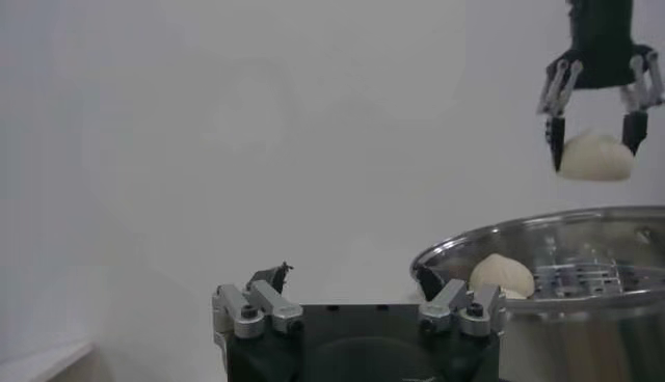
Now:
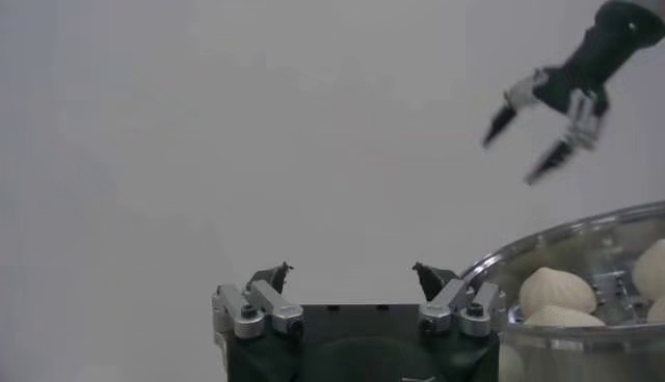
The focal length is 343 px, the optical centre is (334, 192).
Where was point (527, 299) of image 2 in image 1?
[475, 281]
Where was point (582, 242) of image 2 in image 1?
[529, 236]
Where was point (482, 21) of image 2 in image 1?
[474, 19]
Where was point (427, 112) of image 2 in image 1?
[411, 101]
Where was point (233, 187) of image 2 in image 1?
[215, 151]
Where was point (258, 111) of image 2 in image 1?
[247, 79]
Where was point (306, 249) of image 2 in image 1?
[281, 219]
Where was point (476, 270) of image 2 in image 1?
[435, 250]
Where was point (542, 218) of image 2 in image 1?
[503, 213]
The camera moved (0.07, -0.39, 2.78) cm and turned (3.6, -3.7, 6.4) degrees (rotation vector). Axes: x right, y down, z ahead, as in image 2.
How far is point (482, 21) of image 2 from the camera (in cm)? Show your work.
Same point in image 1: (474, 19)
Lens distortion: small
Without the rotation = (474, 19) rotated by (-3.6, 3.7, -6.4) degrees = (477, 26)
Shift in x = 477 - 482 = -5 px, too small to triangulate
Estimated depth ≈ 64.3 cm
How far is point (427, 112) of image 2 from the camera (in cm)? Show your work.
Same point in image 1: (411, 101)
Lens distortion: small
Without the rotation = (411, 101) rotated by (-3.6, 3.7, -6.4) degrees = (424, 113)
Shift in x = 424 - 427 = -3 px, too small to triangulate
Estimated depth ≈ 64.6 cm
